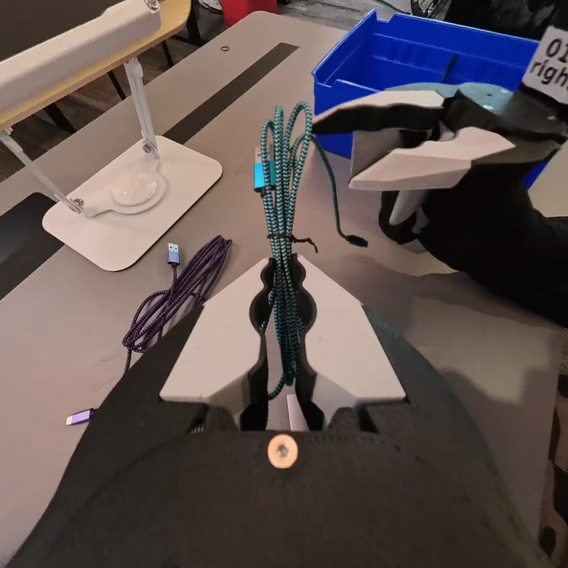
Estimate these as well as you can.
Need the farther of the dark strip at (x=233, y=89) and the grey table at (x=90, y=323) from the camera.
The dark strip lies farther out.

